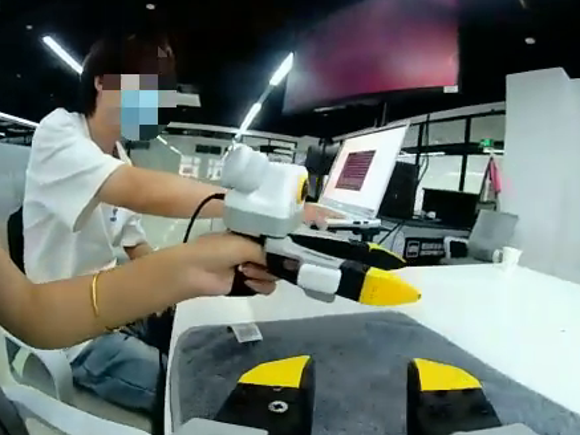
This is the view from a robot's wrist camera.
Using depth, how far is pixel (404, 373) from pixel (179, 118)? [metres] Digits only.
6.24
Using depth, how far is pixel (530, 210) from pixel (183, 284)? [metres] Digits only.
2.88
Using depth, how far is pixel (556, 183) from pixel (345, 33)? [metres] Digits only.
2.48
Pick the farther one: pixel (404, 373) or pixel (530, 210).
pixel (530, 210)
